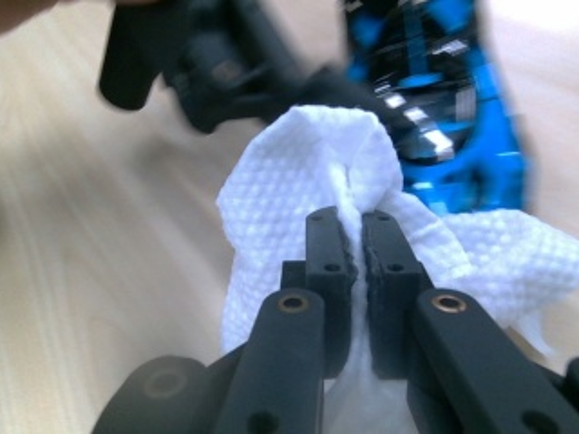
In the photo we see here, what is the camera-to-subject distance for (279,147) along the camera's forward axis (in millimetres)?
97

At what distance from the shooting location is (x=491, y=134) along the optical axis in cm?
13.2

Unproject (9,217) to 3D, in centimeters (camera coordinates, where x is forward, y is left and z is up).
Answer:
(21.6, 14.7, 0.0)

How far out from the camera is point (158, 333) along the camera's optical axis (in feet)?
0.493

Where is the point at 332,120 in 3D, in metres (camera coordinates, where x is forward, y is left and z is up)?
(0.093, -0.010, 0.023)

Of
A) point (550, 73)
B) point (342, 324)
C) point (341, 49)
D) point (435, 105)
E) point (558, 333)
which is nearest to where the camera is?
point (342, 324)

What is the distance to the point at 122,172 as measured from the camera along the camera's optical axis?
0.697ft

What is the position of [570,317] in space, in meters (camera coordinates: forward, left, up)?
(0.115, -0.086, -0.031)

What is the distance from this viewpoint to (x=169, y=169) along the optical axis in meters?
0.205

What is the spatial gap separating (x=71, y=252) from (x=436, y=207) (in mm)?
163

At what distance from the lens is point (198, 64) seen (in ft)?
0.352

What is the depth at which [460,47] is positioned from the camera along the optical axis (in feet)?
0.518

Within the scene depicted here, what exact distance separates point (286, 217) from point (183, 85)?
47mm

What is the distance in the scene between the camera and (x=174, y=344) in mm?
146

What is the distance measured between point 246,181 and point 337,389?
0.170ft

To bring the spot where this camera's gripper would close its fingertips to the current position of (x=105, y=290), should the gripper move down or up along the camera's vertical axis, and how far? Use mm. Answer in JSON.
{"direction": "down", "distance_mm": 24}

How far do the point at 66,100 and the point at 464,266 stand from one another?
0.287 meters

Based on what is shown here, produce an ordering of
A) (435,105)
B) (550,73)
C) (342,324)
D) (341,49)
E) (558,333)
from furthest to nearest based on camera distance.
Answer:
(341,49), (550,73), (435,105), (558,333), (342,324)

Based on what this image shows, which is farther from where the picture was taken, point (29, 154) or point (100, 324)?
point (29, 154)

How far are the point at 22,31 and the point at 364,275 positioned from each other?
43.3 centimetres

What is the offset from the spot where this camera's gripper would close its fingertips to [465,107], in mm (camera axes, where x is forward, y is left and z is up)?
(28, -49, 47)

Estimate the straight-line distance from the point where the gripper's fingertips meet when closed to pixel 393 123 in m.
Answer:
0.052

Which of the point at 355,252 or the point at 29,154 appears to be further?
the point at 29,154

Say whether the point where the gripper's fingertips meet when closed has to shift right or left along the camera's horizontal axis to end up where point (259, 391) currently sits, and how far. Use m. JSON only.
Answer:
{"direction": "left", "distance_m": 0.019}

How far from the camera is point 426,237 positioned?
0.289 ft

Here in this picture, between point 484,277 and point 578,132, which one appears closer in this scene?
point 484,277
